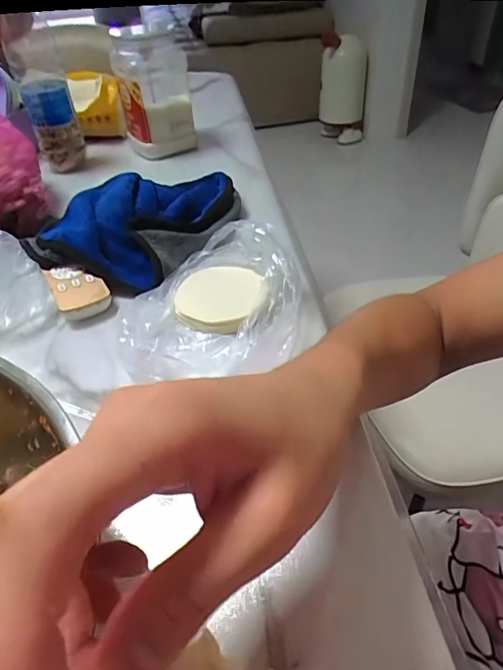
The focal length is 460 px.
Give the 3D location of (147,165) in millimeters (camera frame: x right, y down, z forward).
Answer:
(-154, -252, 689)

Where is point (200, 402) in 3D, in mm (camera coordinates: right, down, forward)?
(-15, 19, 134)

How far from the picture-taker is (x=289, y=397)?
6.62 inches

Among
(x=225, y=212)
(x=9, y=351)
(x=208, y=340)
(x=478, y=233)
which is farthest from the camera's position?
(x=478, y=233)

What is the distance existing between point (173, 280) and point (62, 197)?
12.93 inches

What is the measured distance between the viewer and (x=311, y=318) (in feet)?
1.449

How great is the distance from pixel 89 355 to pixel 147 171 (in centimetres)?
41.8

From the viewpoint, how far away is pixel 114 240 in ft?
1.479

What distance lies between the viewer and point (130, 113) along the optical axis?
634mm

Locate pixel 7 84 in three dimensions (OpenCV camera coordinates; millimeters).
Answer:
(-338, -346, 641)

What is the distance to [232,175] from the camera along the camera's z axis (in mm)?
650

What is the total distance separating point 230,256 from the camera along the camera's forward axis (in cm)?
43.6

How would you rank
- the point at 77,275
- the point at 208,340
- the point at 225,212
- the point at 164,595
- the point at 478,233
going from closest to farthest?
1. the point at 164,595
2. the point at 208,340
3. the point at 77,275
4. the point at 225,212
5. the point at 478,233

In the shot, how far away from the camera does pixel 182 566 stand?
0.127 m

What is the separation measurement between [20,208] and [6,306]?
0.141 m

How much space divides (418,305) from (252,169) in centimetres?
37.2

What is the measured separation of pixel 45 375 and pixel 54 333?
45mm

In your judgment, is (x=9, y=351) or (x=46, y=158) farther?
(x=46, y=158)

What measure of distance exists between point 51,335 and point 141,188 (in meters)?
0.199

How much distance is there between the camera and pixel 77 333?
0.401 m

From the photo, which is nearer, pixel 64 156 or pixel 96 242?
pixel 96 242

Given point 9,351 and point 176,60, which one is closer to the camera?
point 9,351

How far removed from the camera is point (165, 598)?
0.403 ft
